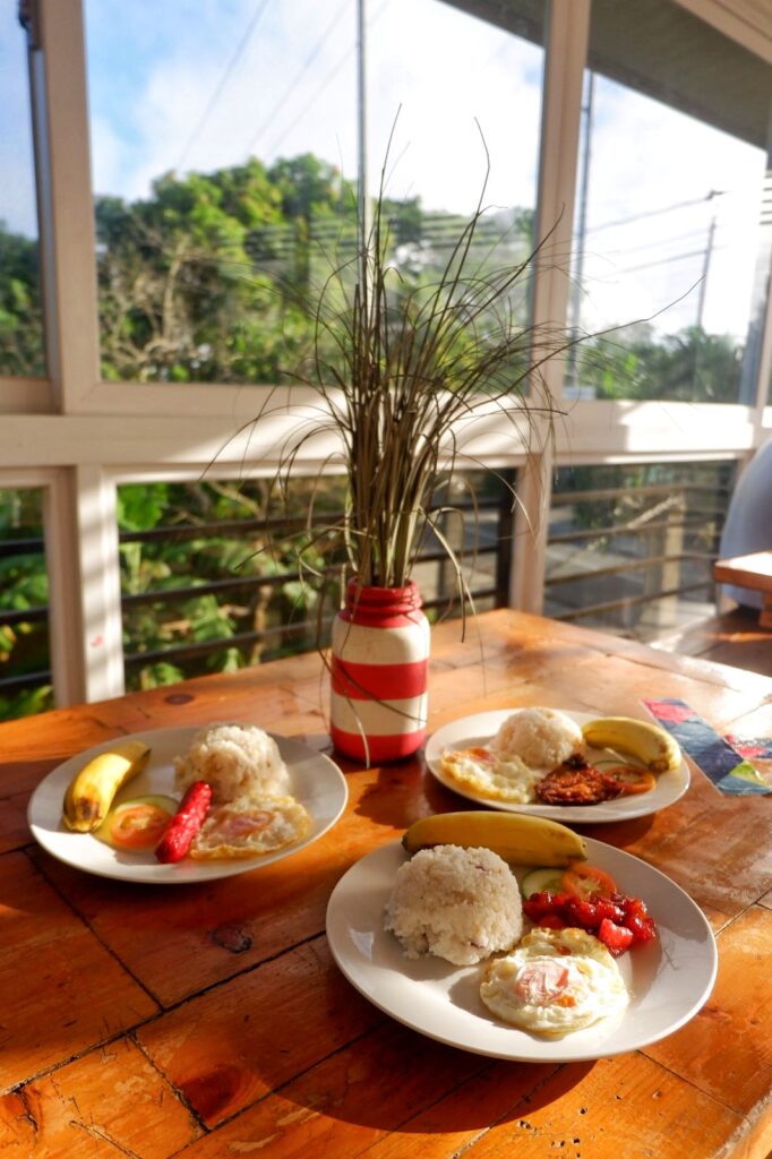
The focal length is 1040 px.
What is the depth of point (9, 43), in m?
1.402
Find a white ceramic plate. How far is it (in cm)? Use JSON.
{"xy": [455, 987], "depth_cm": 68.3}
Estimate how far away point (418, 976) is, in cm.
68.8
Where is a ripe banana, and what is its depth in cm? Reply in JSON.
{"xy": [499, 836], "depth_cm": 80.2}
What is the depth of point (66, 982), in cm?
70.2
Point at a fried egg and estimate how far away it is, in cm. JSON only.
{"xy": [554, 982], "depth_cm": 66.1}
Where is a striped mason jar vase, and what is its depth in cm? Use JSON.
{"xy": [379, 675], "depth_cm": 98.9}
